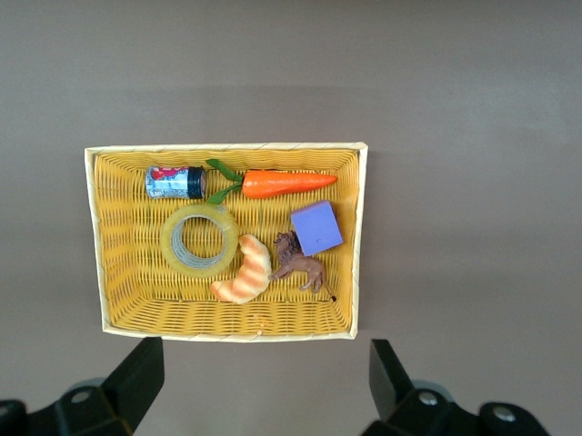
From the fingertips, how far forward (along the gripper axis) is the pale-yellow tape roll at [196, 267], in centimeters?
35.9 cm.
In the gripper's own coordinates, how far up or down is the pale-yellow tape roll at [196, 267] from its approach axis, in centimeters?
Down 5.4 cm.
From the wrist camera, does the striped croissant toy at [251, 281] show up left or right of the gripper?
Left.
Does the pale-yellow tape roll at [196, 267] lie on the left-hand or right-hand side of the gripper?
Left.
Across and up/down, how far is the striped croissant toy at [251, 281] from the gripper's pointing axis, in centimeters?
Left 5.0 cm / down 7.8 cm.
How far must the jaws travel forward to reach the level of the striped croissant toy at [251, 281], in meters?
0.368 m.
